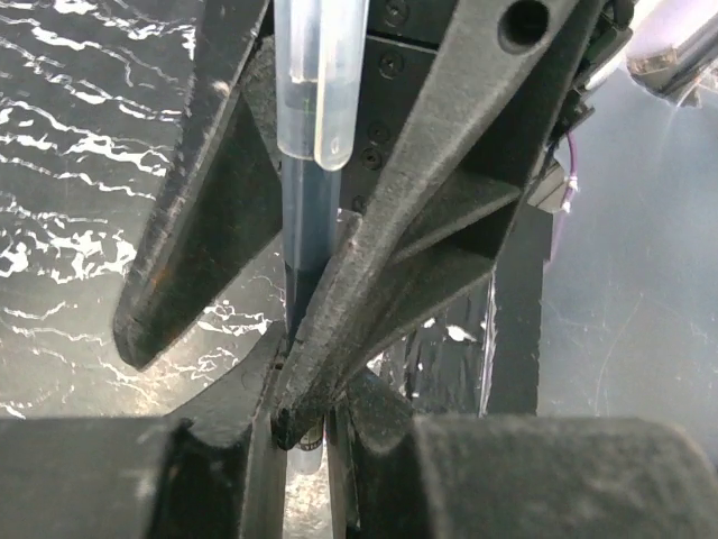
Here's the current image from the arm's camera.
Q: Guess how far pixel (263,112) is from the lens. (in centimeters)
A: 10.0
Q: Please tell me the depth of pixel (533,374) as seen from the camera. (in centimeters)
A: 47.0
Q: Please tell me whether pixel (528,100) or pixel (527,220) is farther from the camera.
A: pixel (527,220)
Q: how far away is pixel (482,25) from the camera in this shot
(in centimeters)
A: 8.2
